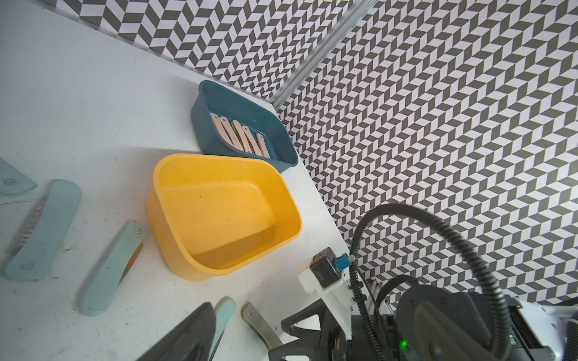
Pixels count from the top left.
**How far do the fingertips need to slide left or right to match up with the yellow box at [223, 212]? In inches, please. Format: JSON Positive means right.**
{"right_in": -5.8}

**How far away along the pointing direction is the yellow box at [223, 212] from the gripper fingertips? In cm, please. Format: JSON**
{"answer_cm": 24.8}

